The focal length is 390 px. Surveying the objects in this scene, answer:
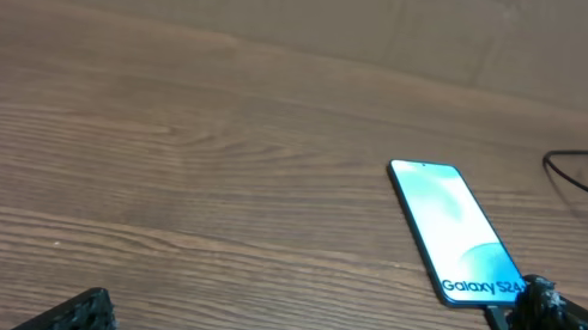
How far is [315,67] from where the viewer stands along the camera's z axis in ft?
1.77

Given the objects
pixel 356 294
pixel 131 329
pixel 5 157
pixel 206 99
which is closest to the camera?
pixel 131 329

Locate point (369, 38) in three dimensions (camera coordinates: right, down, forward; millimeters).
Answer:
(110, -184, 568)

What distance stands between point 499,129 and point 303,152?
0.963 feet

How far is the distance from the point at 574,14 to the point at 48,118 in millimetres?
664

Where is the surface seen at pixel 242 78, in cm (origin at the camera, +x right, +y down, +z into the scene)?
(-6.2, -10.4, 47.2)

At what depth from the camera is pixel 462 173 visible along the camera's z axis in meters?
0.41

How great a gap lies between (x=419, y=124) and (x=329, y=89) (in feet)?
0.39

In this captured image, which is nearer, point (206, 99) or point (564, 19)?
point (206, 99)

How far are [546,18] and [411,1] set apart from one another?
0.20 metres

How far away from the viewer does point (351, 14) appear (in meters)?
0.55

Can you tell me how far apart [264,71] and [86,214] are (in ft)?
0.97

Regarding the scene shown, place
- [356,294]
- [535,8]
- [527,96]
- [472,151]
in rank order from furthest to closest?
1. [527,96]
2. [535,8]
3. [472,151]
4. [356,294]

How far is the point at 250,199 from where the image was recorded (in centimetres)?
31.4

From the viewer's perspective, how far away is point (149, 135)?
13.83 inches

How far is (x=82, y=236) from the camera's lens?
0.26 meters

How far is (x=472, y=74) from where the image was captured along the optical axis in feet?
1.95

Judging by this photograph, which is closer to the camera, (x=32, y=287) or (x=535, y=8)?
(x=32, y=287)

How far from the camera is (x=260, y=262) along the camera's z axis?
0.27 metres

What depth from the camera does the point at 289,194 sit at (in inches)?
12.86

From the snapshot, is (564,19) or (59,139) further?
(564,19)

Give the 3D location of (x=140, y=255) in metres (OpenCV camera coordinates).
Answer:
(-0.099, 0.059, 0.253)

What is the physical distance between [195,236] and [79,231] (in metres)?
0.07
